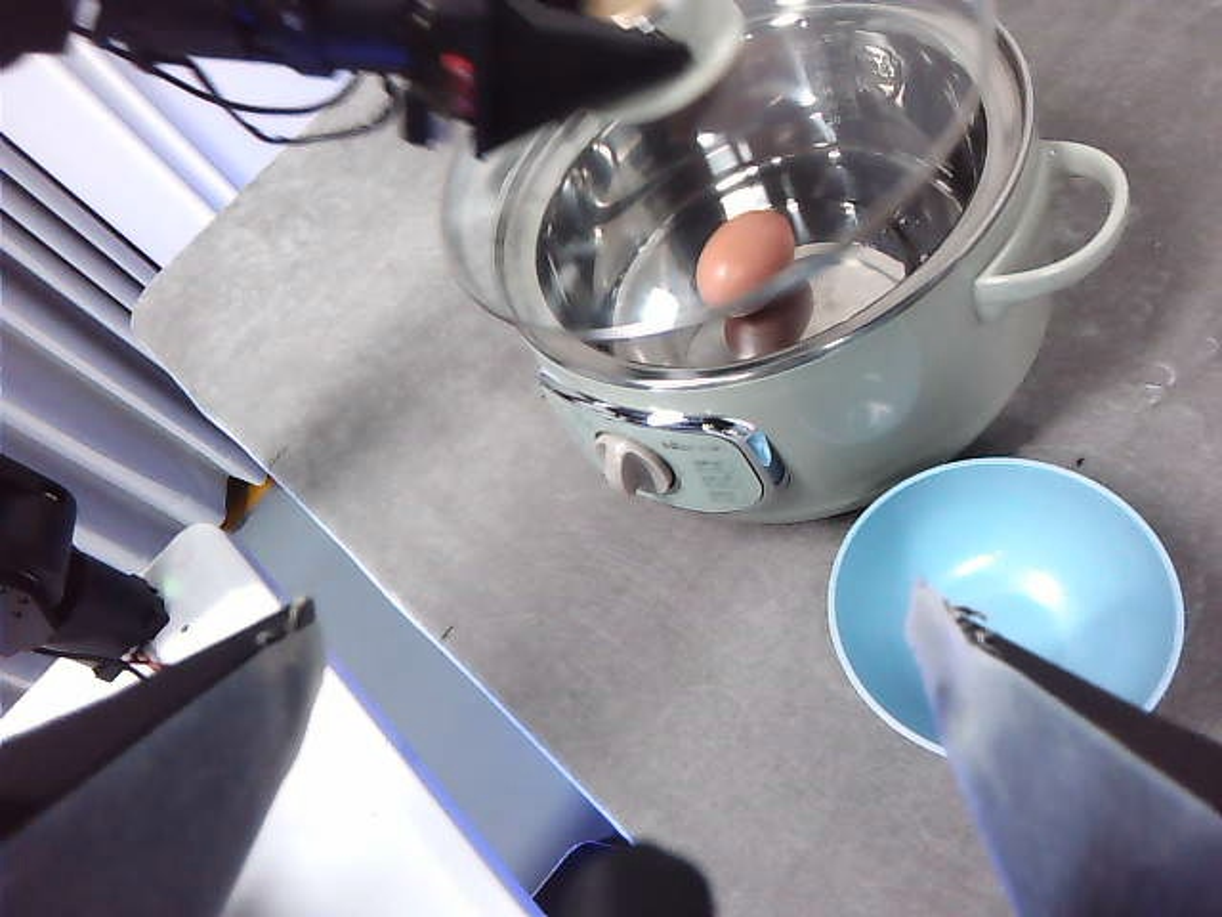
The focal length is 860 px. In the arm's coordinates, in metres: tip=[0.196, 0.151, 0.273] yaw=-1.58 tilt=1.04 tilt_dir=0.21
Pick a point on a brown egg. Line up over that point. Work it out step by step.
Brown egg: at (745, 260)
Going straight down, the gripper lands at: (851, 903)
Error right in the picture ≈ 0.001 m
Error up in the picture ≈ 0.262 m
Picture right, in the arm's axes = (cos(yaw), sin(yaw)) = (cos(-1.58), sin(-1.58)) = (-0.009, -1.000)
Picture up, in the arm's axes = (-sin(yaw), cos(yaw)) = (1.000, -0.009)
Move = error right × picture right + error up × picture up = 0.001 × (-0.009, -1.000) + 0.262 × (1.000, -0.009) = (0.262, -0.003) m
Target = tip + move = (0.196, 0.151) + (0.262, -0.003) = (0.458, 0.148) m
Distance to move = √(0.262² + (-0.003)²) = 0.262 m
Lined up before moving (within 0.02 m)? 0.262 ≥ 0.02, so no
